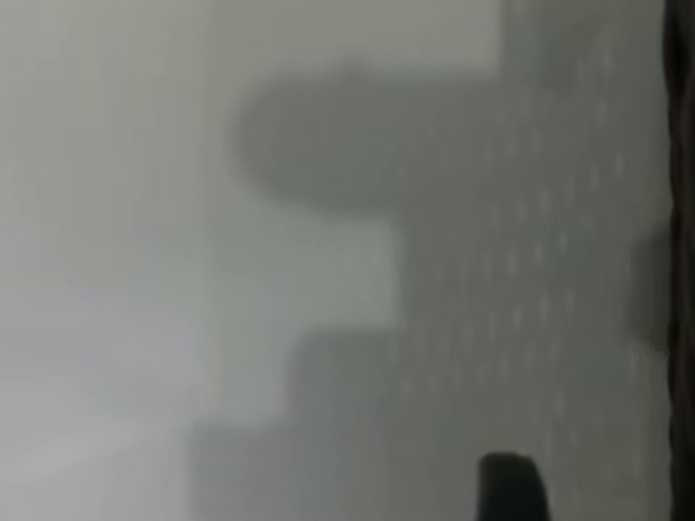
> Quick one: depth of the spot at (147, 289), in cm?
21.1 centimeters
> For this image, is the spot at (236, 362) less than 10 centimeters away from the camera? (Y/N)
N
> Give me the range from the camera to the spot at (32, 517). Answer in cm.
21.4 centimeters
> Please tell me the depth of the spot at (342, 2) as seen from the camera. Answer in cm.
20.5 centimeters
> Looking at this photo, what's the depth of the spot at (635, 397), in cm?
20.0 centimeters
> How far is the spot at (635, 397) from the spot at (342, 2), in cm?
10.8 centimeters
